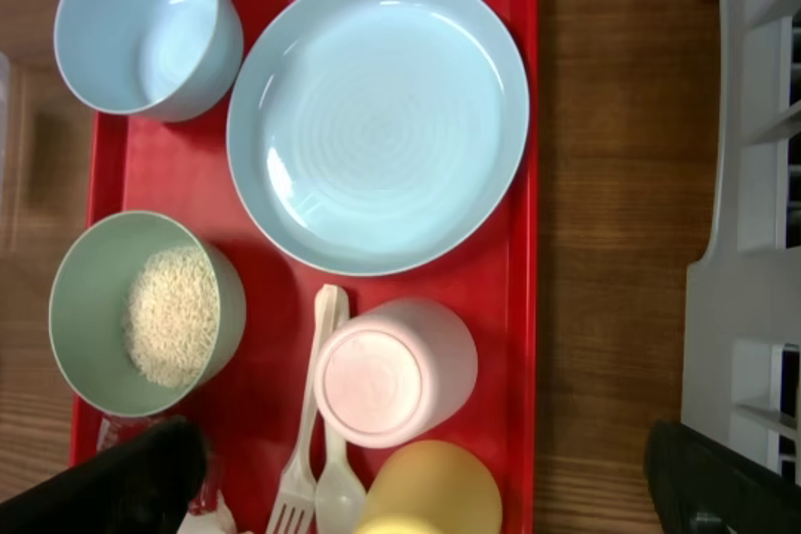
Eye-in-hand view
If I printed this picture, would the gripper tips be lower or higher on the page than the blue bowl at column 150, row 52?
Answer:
Lower.
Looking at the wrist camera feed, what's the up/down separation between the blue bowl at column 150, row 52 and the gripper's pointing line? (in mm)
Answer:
Up: 68mm.
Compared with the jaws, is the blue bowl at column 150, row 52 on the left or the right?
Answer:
Left.
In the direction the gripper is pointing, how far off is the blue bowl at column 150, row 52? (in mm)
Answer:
300mm.
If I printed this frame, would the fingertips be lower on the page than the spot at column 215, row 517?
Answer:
No.
